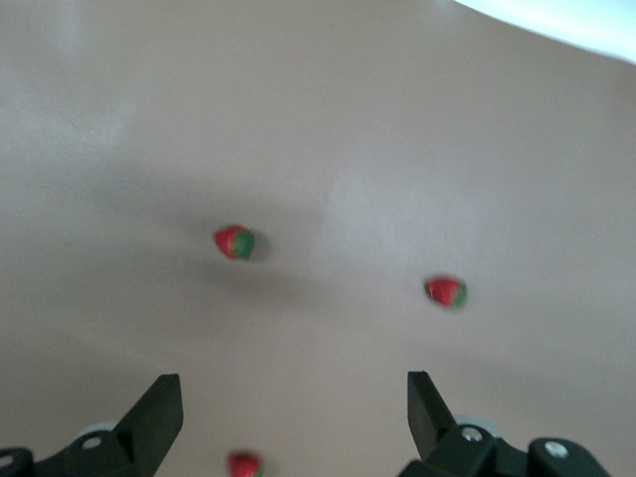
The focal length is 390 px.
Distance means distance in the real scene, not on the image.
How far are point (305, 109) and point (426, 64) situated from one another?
4.88 inches

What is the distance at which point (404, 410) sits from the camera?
0.383 meters

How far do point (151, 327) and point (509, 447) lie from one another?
1.129 ft

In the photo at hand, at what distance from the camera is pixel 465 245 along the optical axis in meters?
0.376

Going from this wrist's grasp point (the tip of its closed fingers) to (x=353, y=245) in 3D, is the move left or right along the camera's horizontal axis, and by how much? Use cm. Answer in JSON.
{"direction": "right", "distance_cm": 4.2}

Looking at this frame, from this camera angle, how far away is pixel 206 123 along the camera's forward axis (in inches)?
14.28

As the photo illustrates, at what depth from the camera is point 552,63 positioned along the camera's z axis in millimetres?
367

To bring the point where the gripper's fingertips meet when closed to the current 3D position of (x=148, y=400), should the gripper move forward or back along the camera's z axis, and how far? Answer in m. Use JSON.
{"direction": "back", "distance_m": 0.036}

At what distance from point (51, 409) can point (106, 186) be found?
22.5 cm

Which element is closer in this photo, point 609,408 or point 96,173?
point 96,173

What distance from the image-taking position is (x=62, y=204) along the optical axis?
36.2 cm

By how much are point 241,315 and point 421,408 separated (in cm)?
27.1

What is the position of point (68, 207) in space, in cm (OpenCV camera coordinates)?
(-24.0, -3.1, 36.3)

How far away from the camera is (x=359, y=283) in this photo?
14.74 inches

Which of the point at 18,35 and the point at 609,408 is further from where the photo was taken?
the point at 609,408

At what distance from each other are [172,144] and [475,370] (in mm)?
369

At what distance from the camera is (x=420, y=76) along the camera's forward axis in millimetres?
366

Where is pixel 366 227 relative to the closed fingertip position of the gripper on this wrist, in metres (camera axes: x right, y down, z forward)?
(0.055, -0.072, 0.209)

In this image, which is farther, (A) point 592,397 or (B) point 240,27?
(A) point 592,397

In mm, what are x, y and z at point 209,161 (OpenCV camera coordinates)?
(-106, -75, 365)

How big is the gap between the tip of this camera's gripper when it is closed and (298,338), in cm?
21.6

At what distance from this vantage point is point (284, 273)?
37.2 cm

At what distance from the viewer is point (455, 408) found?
384 millimetres

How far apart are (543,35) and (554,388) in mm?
348

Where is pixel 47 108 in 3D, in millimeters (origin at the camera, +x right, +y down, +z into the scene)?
(-256, -123, 356)
